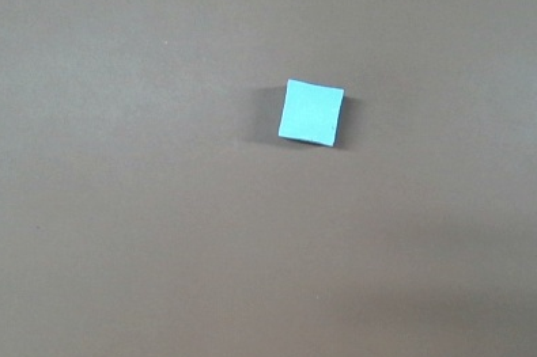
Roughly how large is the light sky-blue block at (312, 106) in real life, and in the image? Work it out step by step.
Physical size ≈ 5.7 cm
Endpoints: (306, 140), (316, 85)
Size in pixels = √((316 - 306)² + (140 - 85)²) = 56 px
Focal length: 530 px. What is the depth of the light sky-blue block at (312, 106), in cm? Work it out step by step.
Depth = focal length × physical size / size in pixels = 530 × 5.7 / 56 = 53.9 cm
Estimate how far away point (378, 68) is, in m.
0.599
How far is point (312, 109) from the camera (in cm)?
54.9
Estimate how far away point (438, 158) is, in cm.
61.5
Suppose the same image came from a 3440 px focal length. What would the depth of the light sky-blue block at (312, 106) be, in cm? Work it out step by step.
Depth = focal length × physical size / size in pixels = 3440 × 5.7 / 56 = 350.1 cm
